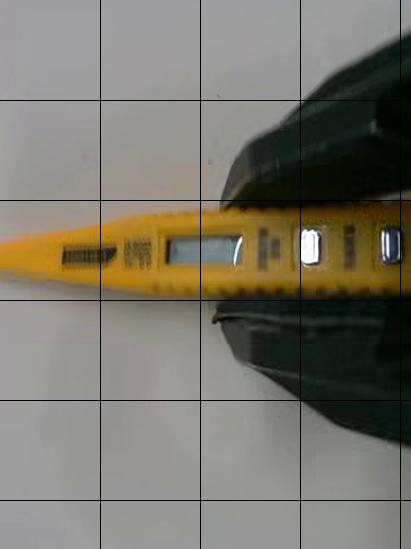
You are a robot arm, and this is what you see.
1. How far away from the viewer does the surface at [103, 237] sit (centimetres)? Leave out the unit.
10.0
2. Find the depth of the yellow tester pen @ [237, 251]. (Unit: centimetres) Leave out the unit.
8.6
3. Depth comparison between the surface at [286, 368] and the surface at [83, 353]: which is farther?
surface at [83, 353]
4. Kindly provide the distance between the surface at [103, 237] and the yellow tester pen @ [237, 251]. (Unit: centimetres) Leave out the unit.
3.2
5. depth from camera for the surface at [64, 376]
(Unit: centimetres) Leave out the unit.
10.9
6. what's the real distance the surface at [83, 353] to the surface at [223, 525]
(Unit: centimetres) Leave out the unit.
5.1
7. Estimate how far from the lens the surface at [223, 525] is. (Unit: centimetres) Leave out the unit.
9.9
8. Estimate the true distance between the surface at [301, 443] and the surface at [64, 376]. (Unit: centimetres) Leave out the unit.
5.9
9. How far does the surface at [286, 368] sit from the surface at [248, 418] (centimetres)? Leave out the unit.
3.3
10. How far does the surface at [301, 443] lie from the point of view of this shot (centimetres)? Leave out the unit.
9.0
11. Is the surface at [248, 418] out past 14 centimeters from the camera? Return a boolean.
false
